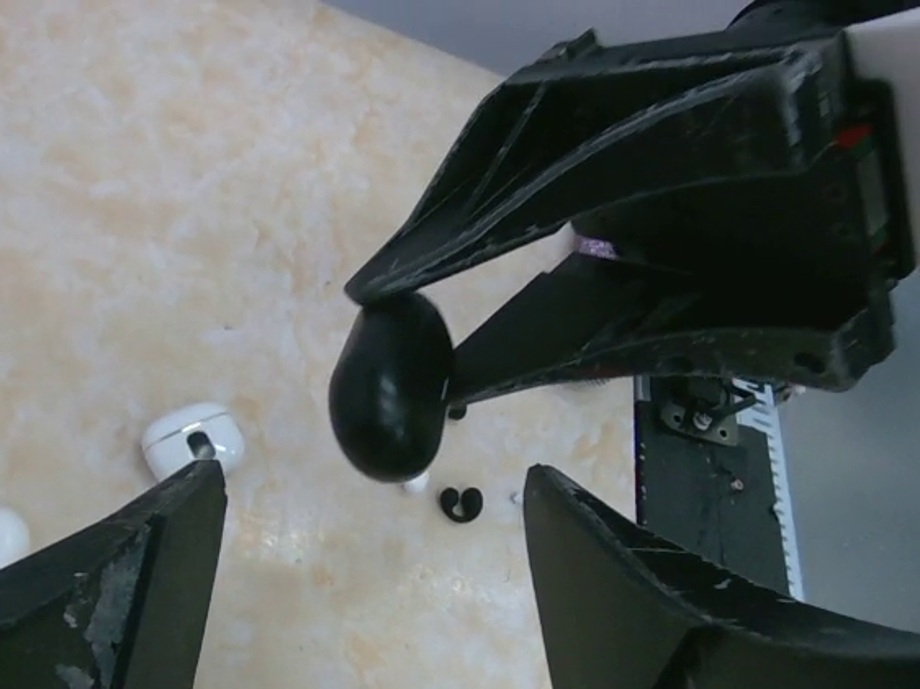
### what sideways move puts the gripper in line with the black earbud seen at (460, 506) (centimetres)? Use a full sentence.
The arm's lateral step to align the jaws with the black earbud seen at (460, 506) is 5.8 centimetres to the right.

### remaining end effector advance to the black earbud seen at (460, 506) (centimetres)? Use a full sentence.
In the pointing direction, the distance still to close between the jaws and the black earbud seen at (460, 506) is 15.4 centimetres.

